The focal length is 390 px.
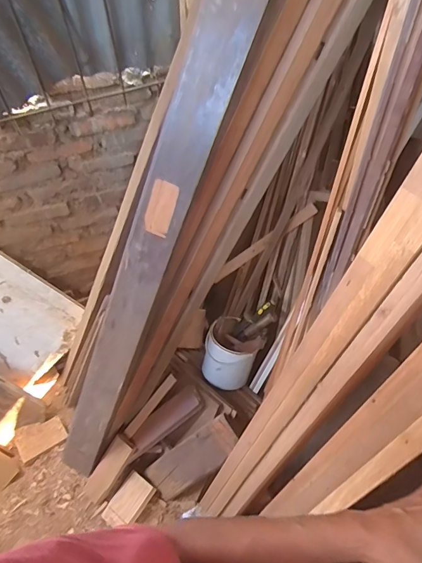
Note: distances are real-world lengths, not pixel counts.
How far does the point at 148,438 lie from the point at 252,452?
43.2cm

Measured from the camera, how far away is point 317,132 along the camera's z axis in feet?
3.40

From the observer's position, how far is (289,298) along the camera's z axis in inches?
53.34

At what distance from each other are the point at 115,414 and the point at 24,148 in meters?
0.87

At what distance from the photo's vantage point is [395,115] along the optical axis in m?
0.70

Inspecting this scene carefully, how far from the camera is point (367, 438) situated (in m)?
0.69

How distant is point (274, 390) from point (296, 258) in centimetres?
51.7

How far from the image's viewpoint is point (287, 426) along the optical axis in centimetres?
88.5

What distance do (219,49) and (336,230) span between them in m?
0.46

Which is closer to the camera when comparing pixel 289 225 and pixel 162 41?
pixel 162 41

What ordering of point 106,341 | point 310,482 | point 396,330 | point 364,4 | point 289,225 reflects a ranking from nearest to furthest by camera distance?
1. point 396,330
2. point 364,4
3. point 310,482
4. point 106,341
5. point 289,225

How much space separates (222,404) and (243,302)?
1.172ft

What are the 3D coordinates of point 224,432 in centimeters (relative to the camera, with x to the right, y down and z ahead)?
(4.2, 46.4, 120.8)

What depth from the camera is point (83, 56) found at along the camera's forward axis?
3.260ft

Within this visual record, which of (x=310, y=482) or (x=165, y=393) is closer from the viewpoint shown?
(x=310, y=482)

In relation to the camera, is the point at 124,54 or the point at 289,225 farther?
the point at 289,225

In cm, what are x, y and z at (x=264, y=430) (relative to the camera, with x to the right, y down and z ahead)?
(13.0, 36.1, 95.4)

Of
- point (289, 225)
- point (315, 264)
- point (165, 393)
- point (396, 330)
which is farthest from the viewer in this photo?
point (165, 393)

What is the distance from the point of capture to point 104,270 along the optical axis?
1.28 meters

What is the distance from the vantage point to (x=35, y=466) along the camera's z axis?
1.34 metres

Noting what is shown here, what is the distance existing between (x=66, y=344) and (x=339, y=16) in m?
1.36

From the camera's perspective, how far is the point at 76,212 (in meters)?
1.35

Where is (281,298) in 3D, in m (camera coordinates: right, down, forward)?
(0.247, 0.060, 1.367)
